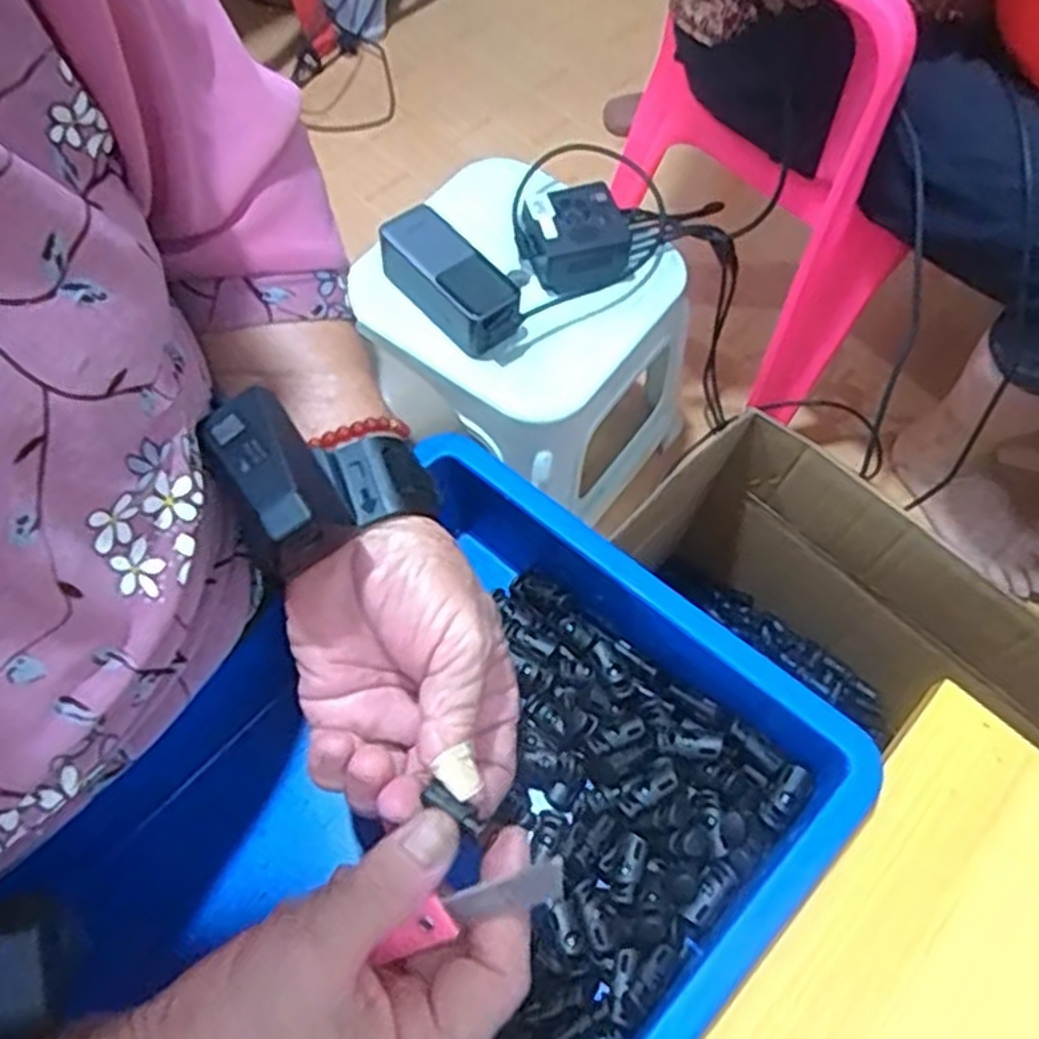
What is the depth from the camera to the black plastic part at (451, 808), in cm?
30.5
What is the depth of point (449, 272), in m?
0.704
